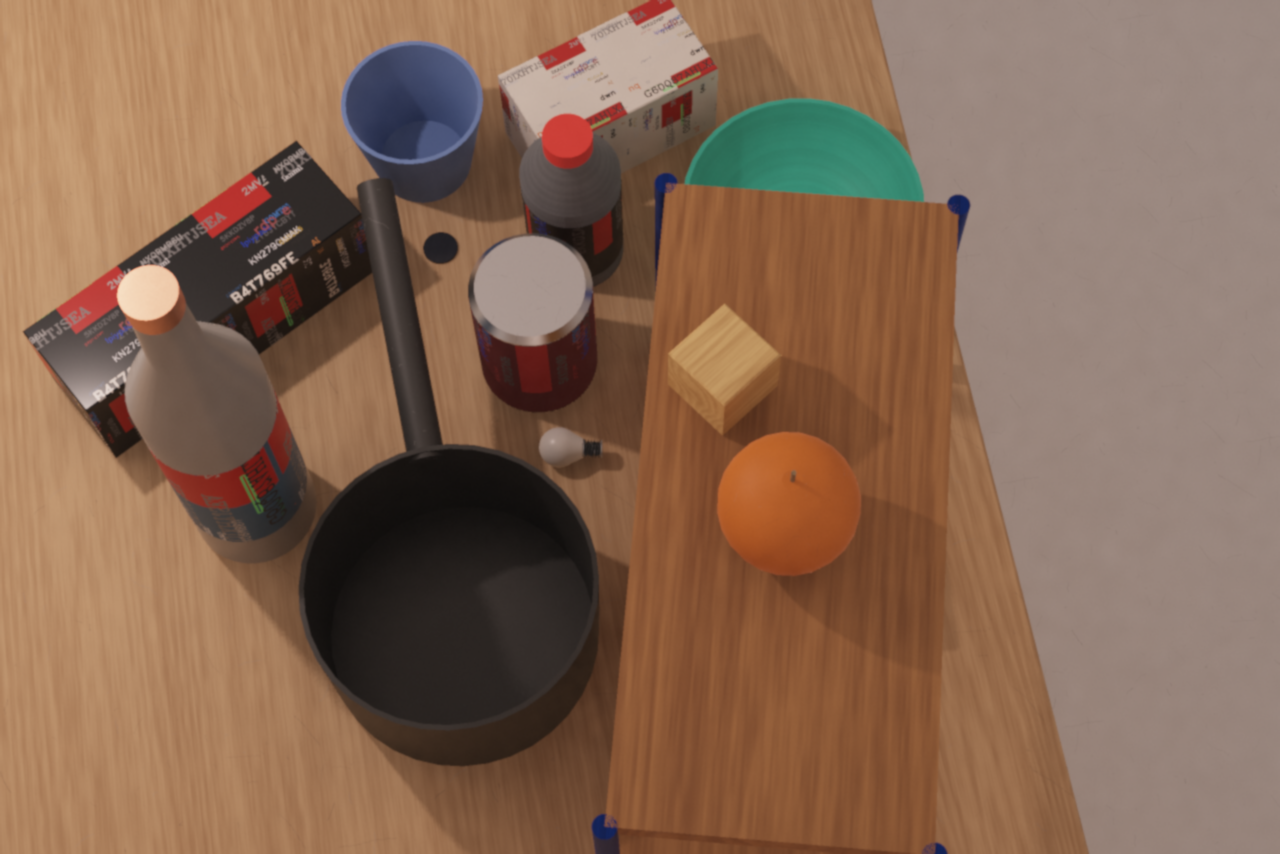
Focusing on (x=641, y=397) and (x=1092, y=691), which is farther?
(x=1092, y=691)

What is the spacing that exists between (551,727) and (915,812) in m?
0.295

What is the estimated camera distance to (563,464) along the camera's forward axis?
132.6 cm

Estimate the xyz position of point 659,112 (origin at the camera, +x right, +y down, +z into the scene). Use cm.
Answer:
(1.2, -20.1, 137.4)

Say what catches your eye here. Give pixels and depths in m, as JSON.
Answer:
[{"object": "box", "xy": [224, 277], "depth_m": 1.306}]

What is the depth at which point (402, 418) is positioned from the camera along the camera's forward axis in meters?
1.252

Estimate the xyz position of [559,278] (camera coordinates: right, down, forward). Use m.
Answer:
(-0.048, -0.088, 1.267)

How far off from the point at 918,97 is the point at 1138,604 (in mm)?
569

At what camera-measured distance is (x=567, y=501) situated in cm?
123.0

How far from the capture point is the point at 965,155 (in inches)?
85.08

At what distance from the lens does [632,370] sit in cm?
136.5

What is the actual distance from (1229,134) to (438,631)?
3.950 ft

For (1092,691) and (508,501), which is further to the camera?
(1092,691)

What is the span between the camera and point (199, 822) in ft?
4.124

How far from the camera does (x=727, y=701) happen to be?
3.472ft

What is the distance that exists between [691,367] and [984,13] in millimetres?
1254

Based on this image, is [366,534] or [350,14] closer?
[366,534]

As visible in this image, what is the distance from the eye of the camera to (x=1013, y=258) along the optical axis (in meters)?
2.116
